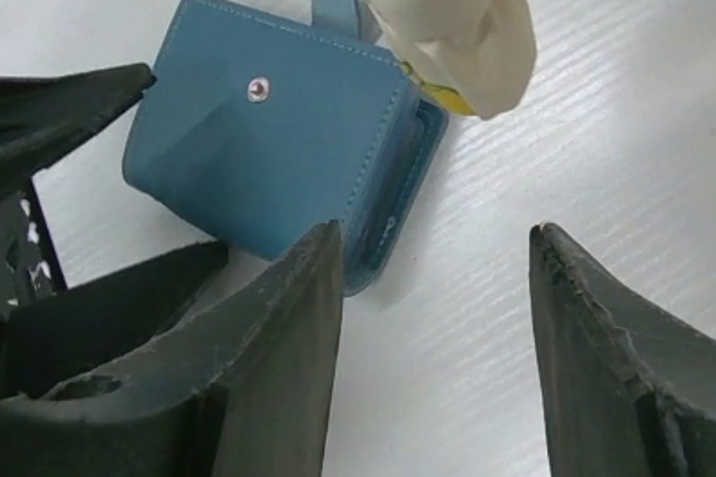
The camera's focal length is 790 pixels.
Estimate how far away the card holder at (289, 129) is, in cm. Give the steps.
Actual size ~ 7.6 cm
Edges: (238, 246), (325, 33)
Size in the image = sqrt((325 - 238)**2 + (246 - 33)**2) = 230 px
Distance from the camera = focal length * actual size / size in the image = 790 * 7.6 / 230 = 26.1 cm
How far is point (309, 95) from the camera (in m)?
0.258
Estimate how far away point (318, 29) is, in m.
0.262
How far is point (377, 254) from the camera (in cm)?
25.6
